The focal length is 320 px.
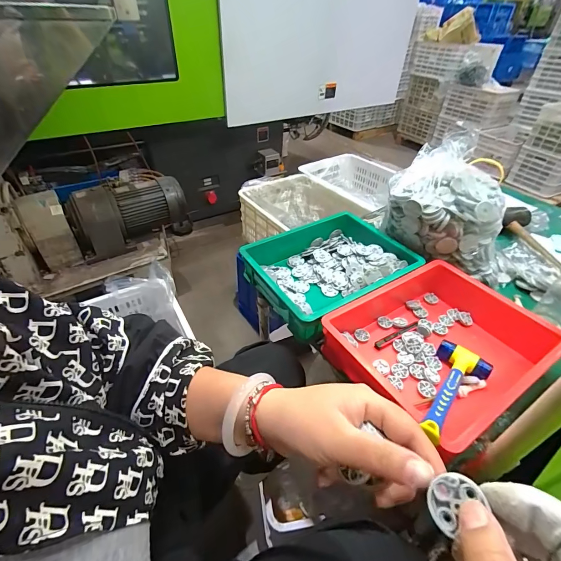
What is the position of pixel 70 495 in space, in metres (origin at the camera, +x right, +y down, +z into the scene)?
(-0.128, 0.130, 0.199)

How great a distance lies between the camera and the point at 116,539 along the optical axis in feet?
0.721

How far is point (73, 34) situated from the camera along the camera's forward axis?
37.30 inches

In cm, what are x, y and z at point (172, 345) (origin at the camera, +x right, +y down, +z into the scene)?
(-11.6, 6.8, 34.3)

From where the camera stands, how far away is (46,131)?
1349 millimetres

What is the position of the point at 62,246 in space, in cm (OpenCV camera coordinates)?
(-87.2, -14.2, 123.4)

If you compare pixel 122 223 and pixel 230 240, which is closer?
pixel 122 223

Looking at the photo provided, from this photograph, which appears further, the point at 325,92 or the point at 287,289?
the point at 325,92

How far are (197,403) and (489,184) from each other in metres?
0.806

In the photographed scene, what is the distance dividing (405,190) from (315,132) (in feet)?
6.871

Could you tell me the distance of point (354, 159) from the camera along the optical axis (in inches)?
62.20

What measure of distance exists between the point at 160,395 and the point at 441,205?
2.142 ft

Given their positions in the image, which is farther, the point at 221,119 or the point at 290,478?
the point at 221,119

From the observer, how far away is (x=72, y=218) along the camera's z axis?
124.5 cm

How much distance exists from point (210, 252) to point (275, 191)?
0.914 metres

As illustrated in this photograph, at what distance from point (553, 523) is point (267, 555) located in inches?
15.40

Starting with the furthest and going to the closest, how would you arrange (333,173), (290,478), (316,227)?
(333,173)
(290,478)
(316,227)

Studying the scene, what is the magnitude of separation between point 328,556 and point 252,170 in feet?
7.294

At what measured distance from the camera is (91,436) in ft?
0.788

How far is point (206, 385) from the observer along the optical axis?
11.89 inches

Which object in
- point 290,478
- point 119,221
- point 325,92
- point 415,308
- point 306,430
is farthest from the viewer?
point 325,92

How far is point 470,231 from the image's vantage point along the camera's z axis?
2.264ft

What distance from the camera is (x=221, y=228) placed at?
230.6 cm
